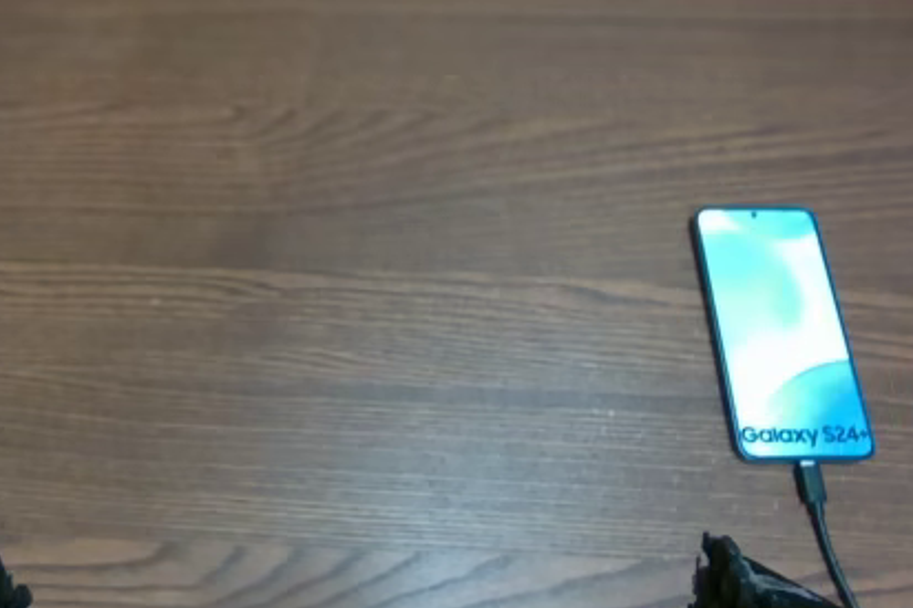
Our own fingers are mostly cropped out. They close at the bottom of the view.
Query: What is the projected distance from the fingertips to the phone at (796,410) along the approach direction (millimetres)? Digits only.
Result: 269
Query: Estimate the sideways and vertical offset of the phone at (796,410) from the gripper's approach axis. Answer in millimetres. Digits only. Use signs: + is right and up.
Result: 245, -142
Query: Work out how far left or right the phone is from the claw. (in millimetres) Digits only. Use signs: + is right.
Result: 245
